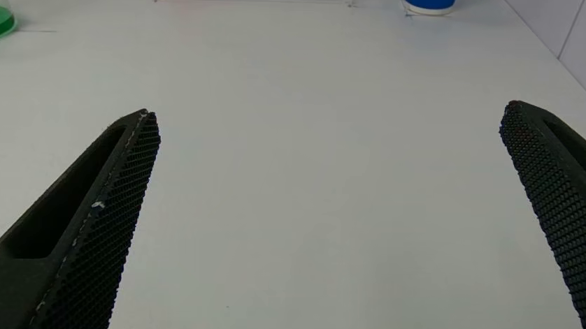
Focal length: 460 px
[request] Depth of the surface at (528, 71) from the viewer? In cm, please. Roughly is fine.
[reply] around 43 cm
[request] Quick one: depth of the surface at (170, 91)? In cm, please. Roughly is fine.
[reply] around 39 cm
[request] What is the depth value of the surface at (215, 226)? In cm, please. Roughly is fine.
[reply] around 28 cm
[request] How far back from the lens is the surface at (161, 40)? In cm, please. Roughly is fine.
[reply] around 46 cm
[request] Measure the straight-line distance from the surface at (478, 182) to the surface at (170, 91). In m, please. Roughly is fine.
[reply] around 0.25 m
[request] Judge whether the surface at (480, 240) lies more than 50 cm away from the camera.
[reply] no
